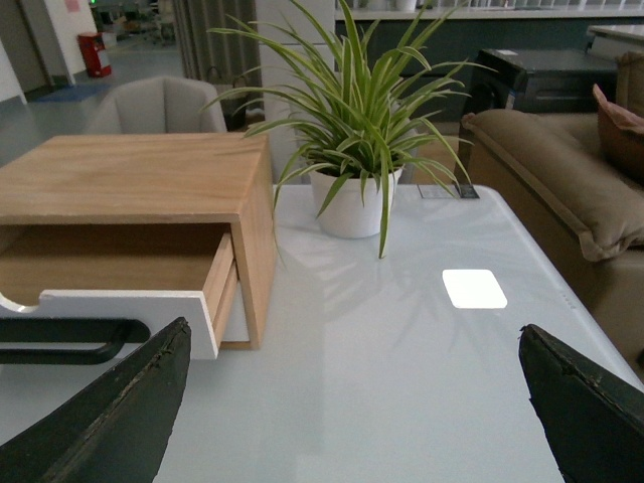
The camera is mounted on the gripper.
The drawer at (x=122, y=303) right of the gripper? no
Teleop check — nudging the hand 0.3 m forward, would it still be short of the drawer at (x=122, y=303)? no
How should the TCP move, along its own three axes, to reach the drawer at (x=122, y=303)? left: 0.175 m, down: 0.138 m, forward: 0.187 m
